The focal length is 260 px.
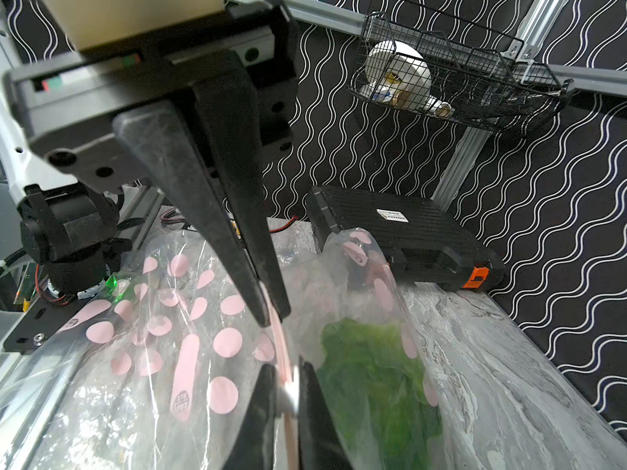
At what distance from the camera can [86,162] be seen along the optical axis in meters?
0.086

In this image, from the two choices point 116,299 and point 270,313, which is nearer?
point 270,313

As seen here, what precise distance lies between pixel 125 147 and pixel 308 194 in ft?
1.894

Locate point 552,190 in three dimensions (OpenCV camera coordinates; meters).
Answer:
(0.452, -0.080, 0.546)

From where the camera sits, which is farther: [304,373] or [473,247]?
[473,247]

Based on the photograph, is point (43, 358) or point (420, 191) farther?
point (420, 191)

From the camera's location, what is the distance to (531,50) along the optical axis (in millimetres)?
575

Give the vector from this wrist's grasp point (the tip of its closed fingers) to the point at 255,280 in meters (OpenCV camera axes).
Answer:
(-0.014, -0.033, 0.004)

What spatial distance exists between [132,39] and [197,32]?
0.021 metres

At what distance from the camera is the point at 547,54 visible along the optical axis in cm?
55.9

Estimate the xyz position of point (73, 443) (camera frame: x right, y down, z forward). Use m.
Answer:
(-0.223, 0.182, 0.228)

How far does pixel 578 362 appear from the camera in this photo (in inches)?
19.44

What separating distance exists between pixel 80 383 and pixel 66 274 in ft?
0.416

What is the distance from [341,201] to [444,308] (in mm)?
286

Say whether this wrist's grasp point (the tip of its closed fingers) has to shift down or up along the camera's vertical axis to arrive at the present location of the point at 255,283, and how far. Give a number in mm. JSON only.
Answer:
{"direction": "up", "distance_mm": 32}

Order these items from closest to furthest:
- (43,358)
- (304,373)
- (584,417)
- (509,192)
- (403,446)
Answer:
1. (304,373)
2. (403,446)
3. (43,358)
4. (584,417)
5. (509,192)

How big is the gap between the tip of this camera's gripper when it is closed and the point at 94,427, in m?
0.283

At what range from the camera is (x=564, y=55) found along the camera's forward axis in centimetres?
53.3

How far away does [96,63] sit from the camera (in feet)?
0.252

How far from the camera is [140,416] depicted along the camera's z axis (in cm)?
25.9

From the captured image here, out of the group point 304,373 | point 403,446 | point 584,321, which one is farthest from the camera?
point 584,321

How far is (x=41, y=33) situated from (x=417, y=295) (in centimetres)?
80.9

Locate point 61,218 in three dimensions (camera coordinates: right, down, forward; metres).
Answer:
(-0.277, -0.017, 0.263)

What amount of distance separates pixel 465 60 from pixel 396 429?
642 millimetres

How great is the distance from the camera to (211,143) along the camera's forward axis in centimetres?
8.9

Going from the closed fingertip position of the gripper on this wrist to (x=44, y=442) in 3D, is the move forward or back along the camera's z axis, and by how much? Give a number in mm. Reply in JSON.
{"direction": "forward", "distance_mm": 127}

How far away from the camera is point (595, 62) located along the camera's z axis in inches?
19.30
